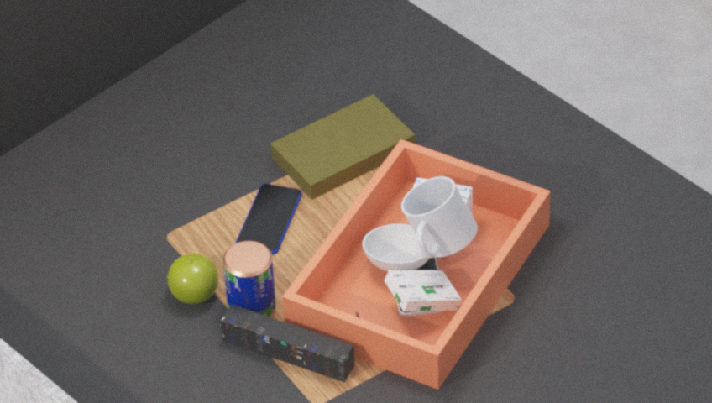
Input: Width across the can, please. No need to be exact. Reply in plain English.
Output: Close to 7cm.
Input: Between the two, the box at pixel (340, 146) and the can, which is the larger? Reply in plain English.
Output: I think the box.
Input: Width across the mug, please. No need to be exact. Reply in plain English.
Output: Maybe 9cm.
Input: What's the camera depth reading for the bowl? No need to be exact. Reply in plain English.
Output: 398cm or so.
